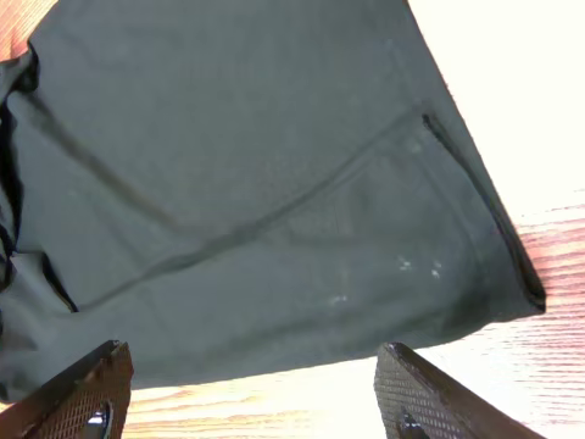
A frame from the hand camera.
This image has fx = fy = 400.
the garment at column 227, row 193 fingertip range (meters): 0.20
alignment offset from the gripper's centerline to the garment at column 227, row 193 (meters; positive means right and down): [-0.02, 0.03]
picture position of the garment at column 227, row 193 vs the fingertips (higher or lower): higher
